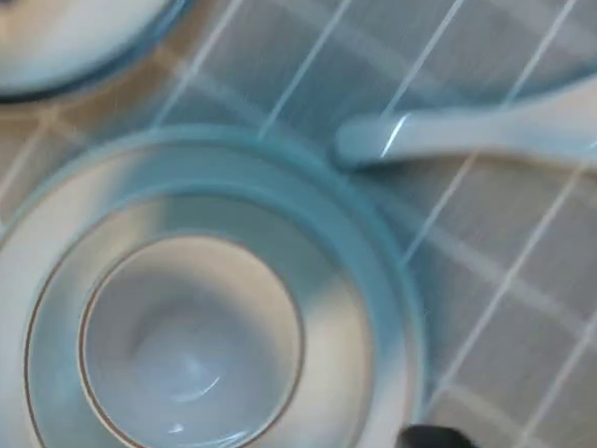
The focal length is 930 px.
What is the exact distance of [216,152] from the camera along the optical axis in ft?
1.211

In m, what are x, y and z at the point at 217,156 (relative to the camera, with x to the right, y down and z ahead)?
(-0.032, -0.027, 0.369)

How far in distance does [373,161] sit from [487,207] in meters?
0.051

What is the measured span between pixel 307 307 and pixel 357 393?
0.129 feet

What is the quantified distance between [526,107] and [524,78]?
1.4cm

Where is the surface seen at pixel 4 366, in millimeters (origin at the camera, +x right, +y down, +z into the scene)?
(-115, 56, 354)

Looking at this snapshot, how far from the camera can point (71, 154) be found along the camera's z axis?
0.381 m

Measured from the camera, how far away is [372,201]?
392 mm

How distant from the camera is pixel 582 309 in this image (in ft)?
1.293

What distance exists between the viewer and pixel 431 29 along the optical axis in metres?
0.402

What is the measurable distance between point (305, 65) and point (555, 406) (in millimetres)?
172

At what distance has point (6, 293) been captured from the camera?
35.5 centimetres

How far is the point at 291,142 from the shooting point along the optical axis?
0.391 metres

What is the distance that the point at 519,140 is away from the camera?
1.290 ft

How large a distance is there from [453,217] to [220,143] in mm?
101

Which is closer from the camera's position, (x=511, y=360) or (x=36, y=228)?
(x=36, y=228)

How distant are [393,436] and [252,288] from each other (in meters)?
0.079

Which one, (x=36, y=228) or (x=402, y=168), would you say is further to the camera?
(x=402, y=168)

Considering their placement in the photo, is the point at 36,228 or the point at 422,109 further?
the point at 422,109

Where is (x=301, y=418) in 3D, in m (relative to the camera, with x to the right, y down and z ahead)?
(0.001, 0.077, 0.370)

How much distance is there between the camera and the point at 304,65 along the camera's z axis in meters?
0.395
